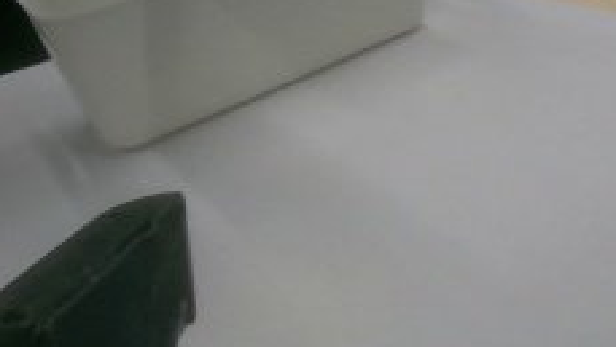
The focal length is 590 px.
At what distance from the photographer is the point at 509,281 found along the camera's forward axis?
24.3cm

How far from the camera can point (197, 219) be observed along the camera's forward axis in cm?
32.5

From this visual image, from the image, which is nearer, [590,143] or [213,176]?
[590,143]

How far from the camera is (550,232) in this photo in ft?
0.86

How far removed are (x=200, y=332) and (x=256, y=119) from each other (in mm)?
174

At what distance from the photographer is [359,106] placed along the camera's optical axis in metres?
0.39

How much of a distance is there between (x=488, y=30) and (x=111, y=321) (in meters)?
0.43

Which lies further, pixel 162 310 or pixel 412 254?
pixel 412 254

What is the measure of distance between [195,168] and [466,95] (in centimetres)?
17.8

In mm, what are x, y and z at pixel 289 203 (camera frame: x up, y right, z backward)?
(-16, -9, -320)

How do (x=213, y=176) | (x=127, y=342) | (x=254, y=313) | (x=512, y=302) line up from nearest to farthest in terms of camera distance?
(x=127, y=342) → (x=512, y=302) → (x=254, y=313) → (x=213, y=176)

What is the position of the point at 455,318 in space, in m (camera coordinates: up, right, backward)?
(-0.060, 0.061, -0.234)

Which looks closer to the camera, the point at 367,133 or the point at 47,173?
the point at 367,133

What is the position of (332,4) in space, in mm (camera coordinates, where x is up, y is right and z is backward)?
(119, 18, -414)

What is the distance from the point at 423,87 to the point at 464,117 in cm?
4.8

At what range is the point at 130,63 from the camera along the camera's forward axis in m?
0.36

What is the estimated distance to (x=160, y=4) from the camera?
14.01 inches

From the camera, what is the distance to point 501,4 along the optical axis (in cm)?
48.7

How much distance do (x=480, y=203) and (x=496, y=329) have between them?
0.262 feet

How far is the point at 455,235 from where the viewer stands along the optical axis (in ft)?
0.90

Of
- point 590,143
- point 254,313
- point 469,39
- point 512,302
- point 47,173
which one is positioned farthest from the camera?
point 469,39

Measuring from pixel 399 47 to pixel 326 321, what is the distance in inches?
10.52

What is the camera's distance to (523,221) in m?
0.27
